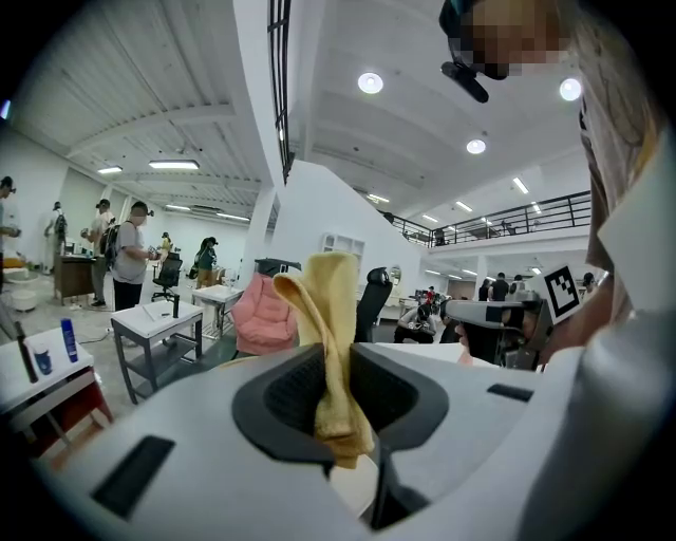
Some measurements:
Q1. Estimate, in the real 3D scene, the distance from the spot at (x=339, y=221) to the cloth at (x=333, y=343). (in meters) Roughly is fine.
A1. Straight line: 3.81 meters.

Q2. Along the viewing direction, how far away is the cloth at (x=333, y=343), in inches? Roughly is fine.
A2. 4 inches.

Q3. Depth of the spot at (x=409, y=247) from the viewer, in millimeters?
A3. The spot at (x=409, y=247) sits about 4222 millimeters away.

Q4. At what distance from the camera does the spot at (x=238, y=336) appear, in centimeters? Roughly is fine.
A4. Roughly 115 centimeters.

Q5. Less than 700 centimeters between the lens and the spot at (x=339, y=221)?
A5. yes

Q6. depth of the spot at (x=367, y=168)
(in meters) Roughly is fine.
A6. That's 6.46 meters.

